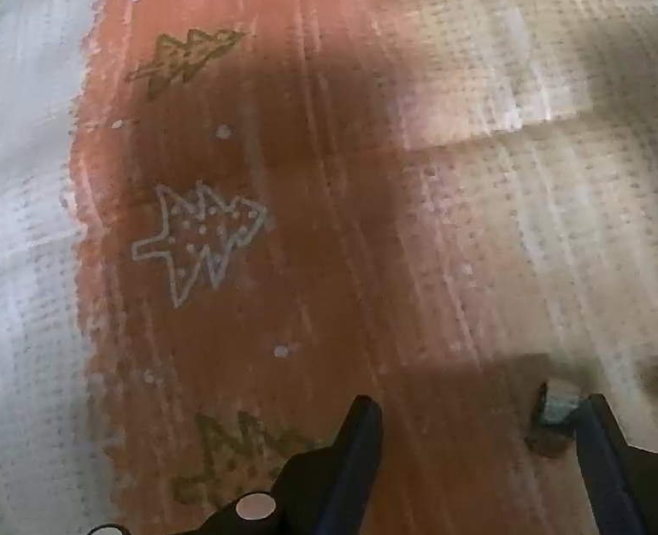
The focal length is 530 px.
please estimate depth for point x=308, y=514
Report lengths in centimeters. About 8.1 cm.
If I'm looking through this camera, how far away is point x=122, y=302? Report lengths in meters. About 0.144 m.
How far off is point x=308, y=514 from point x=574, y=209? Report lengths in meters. About 0.105 m.
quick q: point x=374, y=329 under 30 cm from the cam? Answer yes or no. Yes.
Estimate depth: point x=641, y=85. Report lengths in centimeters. About 13.8 cm.
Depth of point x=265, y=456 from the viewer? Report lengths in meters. About 0.127 m.
